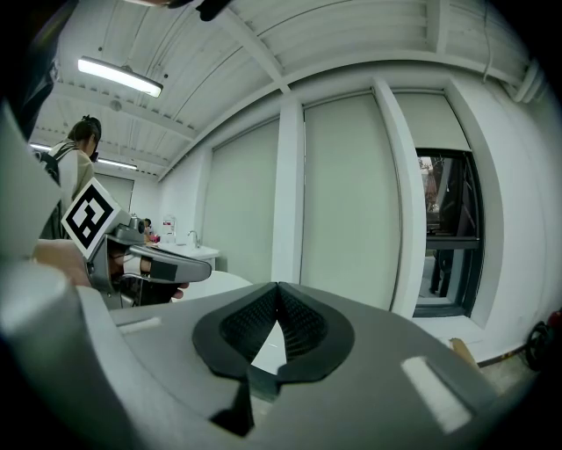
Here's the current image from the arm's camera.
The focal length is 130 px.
Prompt: Camera-to-pixel x=262, y=158 range? A rough figure will do. Write numbers in words.
Response: one hundred fifty-seven centimetres

Prompt: Estimate the camera's range to pixel x=334, y=193. A rough figure will do. Write numbers in words.
Response: one hundred ten centimetres

Prompt: Please compare pixel x=306, y=181 and pixel x=191, y=205 and say which is nearer to the camera.
Response: pixel x=306, y=181

Prompt: which one closer to camera, pixel x=179, y=143 or pixel x=269, y=270?
Response: pixel x=269, y=270

Prompt: What's the distance from my viewpoint to pixel x=310, y=236? A rough figure will do. Write numbers in words.
Response: one hundred nineteen centimetres

Prompt: What is the true 3D distance from pixel x=310, y=236 to pixel x=269, y=270? A rough figure will do. Write numbers in words.
Response: fifty-nine centimetres

Prompt: Give the 3D distance separating pixel x=191, y=205 and pixel x=334, y=193. A rough figure will do. Write numbers in words.
Response: two hundred thirty-nine centimetres

